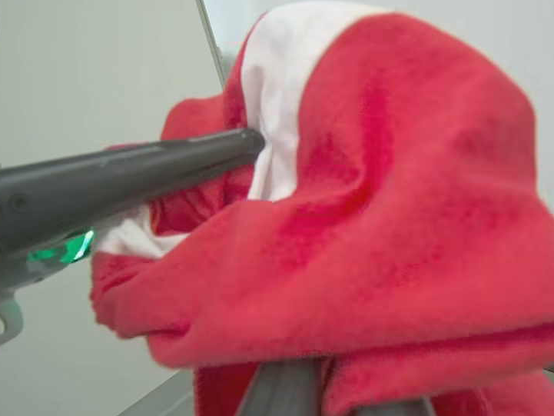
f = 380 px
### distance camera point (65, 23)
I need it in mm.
645 mm

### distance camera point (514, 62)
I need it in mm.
512 mm

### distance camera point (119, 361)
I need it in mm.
639 mm

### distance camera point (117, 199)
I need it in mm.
109 mm

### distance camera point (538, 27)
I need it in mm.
469 mm

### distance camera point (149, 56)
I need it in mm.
724 mm

